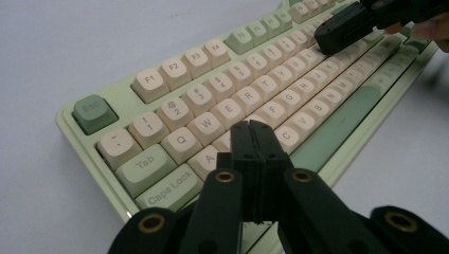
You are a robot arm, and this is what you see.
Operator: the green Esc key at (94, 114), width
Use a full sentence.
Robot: Width-wise, the green Esc key at (94, 114) comes in at 1.9 centimeters.
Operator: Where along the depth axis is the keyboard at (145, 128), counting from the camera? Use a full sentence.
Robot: From the viewpoint of this photo, the keyboard at (145, 128) is 13.0 centimeters away.
